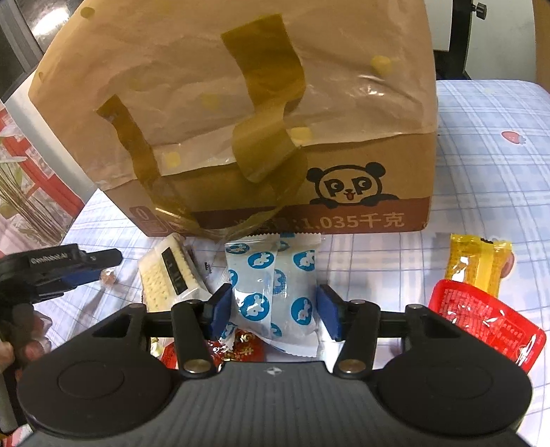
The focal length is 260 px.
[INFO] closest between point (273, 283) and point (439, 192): Point (273, 283)
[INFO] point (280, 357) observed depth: 15.0 centimeters
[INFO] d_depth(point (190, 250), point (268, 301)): 12.6 centimeters
